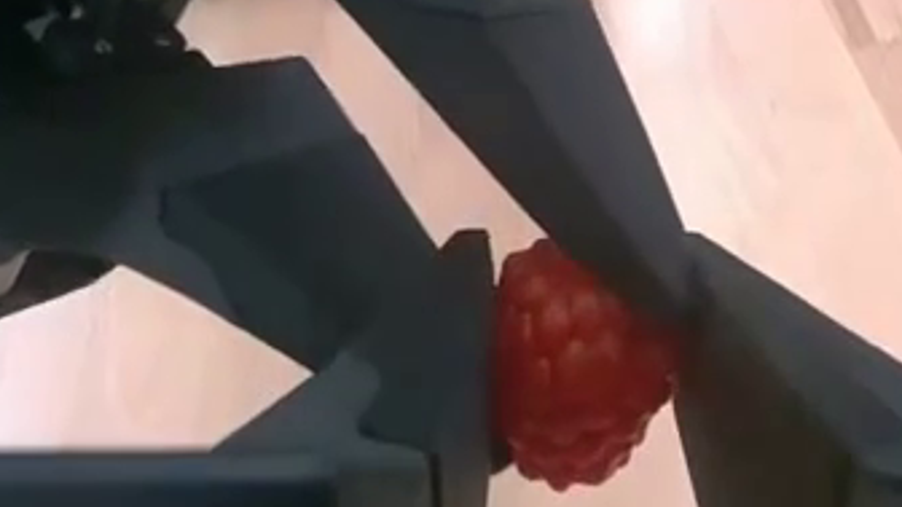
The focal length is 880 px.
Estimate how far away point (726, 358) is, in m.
0.079
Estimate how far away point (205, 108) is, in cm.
12.5
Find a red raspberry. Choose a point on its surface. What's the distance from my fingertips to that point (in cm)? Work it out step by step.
Where the fingertips would meet: at (589, 289), depth: about 10.9 cm
Red raspberry: at (583, 363), depth: about 9.3 cm
Forward = object depth - fingertip depth = 9.3 - 10.9 = -1.6 cm
Right of the fingertips: about -0.2 cm
Down from the fingertips: about 0.5 cm
Distance = sqrt(forward^2 + right^2 + down^2) = sqrt((-1.6)^2 + (-0.2)^2 + 0.5^2) = 1.7 cm
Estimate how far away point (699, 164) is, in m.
0.348
